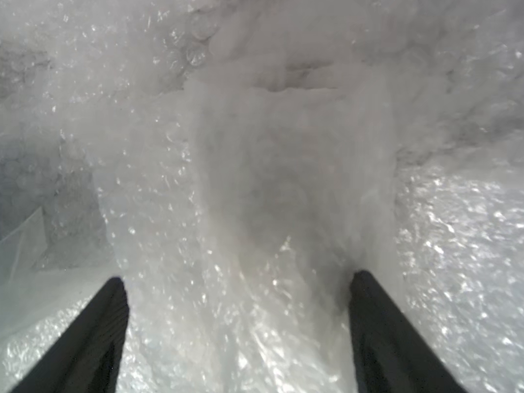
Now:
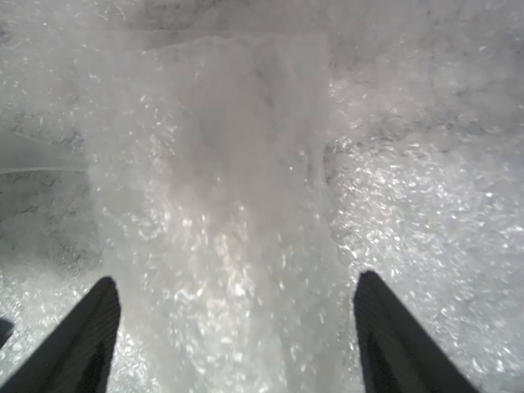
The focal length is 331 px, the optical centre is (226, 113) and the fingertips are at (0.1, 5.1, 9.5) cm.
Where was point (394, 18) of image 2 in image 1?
out of view
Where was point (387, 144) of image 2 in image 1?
[477, 150]
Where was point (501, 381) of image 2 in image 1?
out of view
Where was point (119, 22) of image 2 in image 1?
[154, 33]
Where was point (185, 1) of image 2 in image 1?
[213, 3]
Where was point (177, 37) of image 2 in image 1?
[210, 43]
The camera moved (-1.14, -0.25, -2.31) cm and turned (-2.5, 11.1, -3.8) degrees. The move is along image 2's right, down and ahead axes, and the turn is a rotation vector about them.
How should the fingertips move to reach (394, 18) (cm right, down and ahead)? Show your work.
Same point in image 1: out of view, so can't triangulate
Estimated depth ≈ 16.4 cm
Right of the camera ≈ 8.3 cm
Down from the camera ≈ -4.4 cm
From the fingertips = (right, down, depth) - fingertips = (8.3, -4.4, 16.4) - (0.1, 5.1, 9.5) = (8.2, -9.5, 6.9) cm
Would the fingertips close on that exact spot? no
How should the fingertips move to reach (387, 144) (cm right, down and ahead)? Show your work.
Same point in image 1: (477, 150)
Lens distortion: small
Corrected for the turn = (477, 150) rotated by (2.5, -11.1, 3.8) degrees = (385, 145)
Disparity in x = 385 - 387 = -2 px, too small to triangulate
Estimated depth ≈ 17.3 cm
Right of the camera = (x - centre x) · depth / focal length = (387 - 226) · 17.3 / 331 = 8.4 cm
Down from the camera = (y - centre y) · depth / focal length = (144 - 113) · 17.3 / 331 = 1.6 cm
From the fingertips = (right, down, depth) - fingertips = (8.4, 1.6, 17.3) - (0.1, 5.1, 9.5) = (8.3, -3.5, 7.8) cm
Would the fingertips close on that exact spot? no
